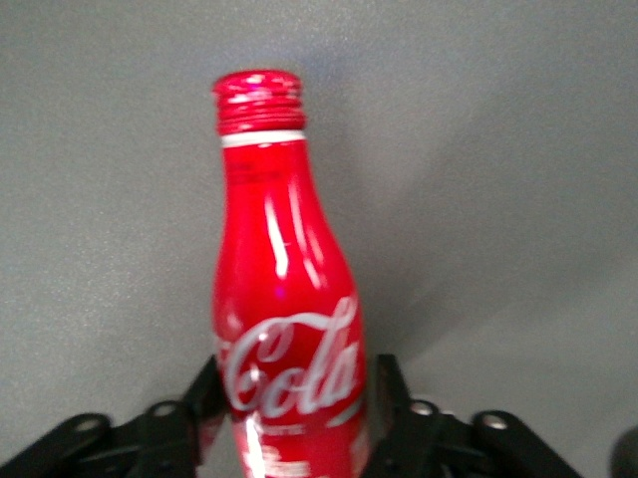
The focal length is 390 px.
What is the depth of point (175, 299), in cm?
15.4
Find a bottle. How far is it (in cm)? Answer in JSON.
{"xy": [286, 313], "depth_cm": 11.1}
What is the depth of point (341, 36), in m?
0.139
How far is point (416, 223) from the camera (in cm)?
15.3
